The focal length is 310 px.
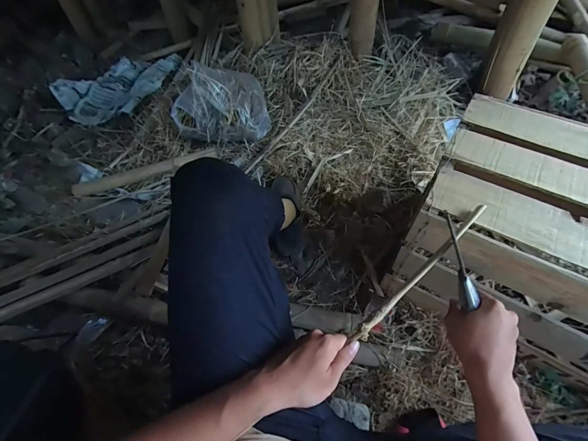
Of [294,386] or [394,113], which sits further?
[394,113]

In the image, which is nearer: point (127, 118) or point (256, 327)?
point (256, 327)

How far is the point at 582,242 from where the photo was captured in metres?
0.453

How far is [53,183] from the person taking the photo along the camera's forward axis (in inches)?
40.08

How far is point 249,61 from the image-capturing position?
126.5 cm

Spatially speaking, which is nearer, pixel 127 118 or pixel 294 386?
pixel 294 386

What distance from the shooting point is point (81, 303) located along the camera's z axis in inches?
28.53

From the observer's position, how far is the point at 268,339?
402 millimetres

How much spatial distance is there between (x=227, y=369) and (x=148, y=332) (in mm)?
441

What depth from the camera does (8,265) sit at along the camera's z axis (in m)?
0.781

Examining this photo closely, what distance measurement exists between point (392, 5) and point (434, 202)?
68.45 inches

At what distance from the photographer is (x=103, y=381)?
2.178ft

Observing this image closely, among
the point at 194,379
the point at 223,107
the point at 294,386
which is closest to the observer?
the point at 294,386

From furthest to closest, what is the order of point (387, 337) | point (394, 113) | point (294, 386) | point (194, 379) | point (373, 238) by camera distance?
1. point (394, 113)
2. point (373, 238)
3. point (387, 337)
4. point (194, 379)
5. point (294, 386)

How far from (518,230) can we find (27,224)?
3.813 ft

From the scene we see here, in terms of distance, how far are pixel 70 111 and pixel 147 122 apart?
0.323 m

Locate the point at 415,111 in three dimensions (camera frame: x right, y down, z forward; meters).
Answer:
(0.432, -0.391, 1.111)

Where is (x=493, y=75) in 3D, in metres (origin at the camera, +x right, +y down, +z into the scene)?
(0.707, -0.512, 1.099)

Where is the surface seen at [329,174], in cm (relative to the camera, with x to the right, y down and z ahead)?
(11.4, -14.8, 100.1)

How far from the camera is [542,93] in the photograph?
1.222m

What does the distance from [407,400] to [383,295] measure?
221 mm

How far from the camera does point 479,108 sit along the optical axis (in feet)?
2.094

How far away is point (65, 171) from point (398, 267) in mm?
1085
